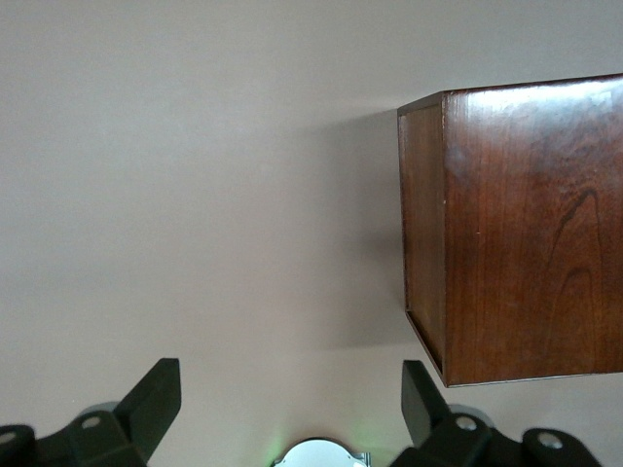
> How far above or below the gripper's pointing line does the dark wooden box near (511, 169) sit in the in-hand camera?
up: 0.114 m
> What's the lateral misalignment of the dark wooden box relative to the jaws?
right: 0.221 m
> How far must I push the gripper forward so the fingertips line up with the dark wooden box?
approx. 0.248 m
